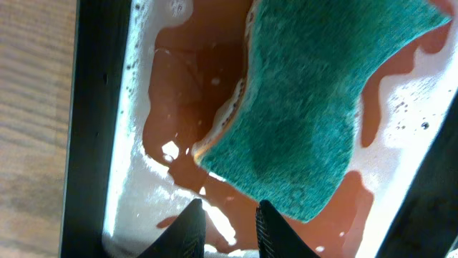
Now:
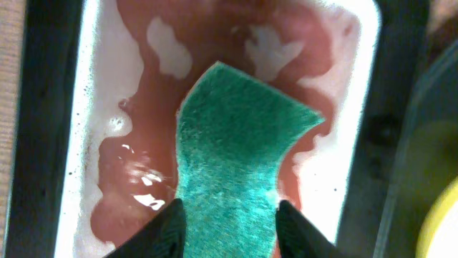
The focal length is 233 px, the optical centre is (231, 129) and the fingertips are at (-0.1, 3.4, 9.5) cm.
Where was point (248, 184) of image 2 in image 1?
[331, 96]
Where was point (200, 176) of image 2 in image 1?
[274, 81]
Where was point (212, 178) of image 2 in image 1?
[289, 84]
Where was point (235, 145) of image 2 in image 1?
[327, 41]
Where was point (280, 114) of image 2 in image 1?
[391, 6]
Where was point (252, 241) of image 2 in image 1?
[325, 166]
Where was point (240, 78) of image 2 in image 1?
out of view
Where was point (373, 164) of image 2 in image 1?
out of view
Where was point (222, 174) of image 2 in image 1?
[304, 79]
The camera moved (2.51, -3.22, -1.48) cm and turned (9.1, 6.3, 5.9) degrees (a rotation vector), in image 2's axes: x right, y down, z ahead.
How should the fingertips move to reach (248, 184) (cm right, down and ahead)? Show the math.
In image 1: (331, 96)
Lens distortion: small
Without the rotation = (331, 96) rotated by (-9.1, -6.3, -5.9) degrees = (299, 125)
Disparity in y = 125 - 184 = -59 px
Pixels from centre = 125 - 129 = -4 px
Depth = (focal length * move down - pixels from centre * move ahead) / disparity = (233 * (-3.22) - (-4) * (-1.48)) / (-59) = (-750.26 - 5.92) / (-59) = -756.18 / (-59) = 12.8 cm
Right of the camera = (x - centre x) * depth / focal length = (248 - 231) * 12.8 / 233 = 0.9 cm
Down from the camera = (y - centre y) * depth / focal length = (184 - 129) * 12.8 / 233 = 3.0 cm
Offset = (right, down, depth) - fingertips = (0.9, 3.0, 12.8) - (-0.1, 3.4, 9.5) = (1.0, -0.4, 3.3) cm
Between the fingers? no
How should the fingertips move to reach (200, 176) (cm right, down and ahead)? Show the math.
In image 1: (274, 81)
Lens distortion: small
Without the rotation = (274, 81) rotated by (-9.1, -6.3, -5.9) degrees = (244, 116)
Disparity in y = 116 - 176 = -60 px
Pixels from centre = 116 - 129 = -13 px
Depth = (focal length * move down - pixels from centre * move ahead) / disparity = (233 * (-3.22) - (-13) * (-1.48)) / (-60) = (-750.26 - 19.24) / (-60) = -769.5 / (-60) = 12.8 cm
Right of the camera = (x - centre x) * depth / focal length = (200 - 231) * 12.8 / 233 = -1.7 cm
Down from the camera = (y - centre y) * depth / focal length = (176 - 129) * 12.8 / 233 = 2.6 cm
Offset = (right, down, depth) - fingertips = (-1.7, 2.6, 12.8) - (-0.1, 3.4, 9.5) = (-1.6, -0.8, 3.3) cm
Between the fingers? no
